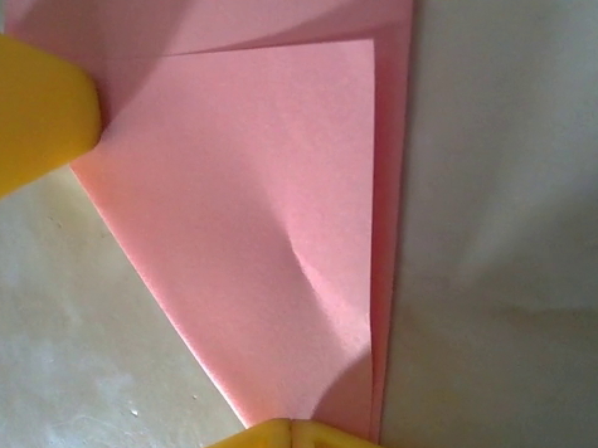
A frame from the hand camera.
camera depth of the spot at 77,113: 9.4 centimeters.
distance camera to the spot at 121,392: 11.8 centimeters.
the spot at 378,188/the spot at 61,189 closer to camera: The spot at 378,188.
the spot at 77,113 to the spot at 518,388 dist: 8.9 centimeters.
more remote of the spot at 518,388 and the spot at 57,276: The spot at 57,276.
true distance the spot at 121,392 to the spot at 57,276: 3.4 centimeters.
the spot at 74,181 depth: 11.4 centimeters.
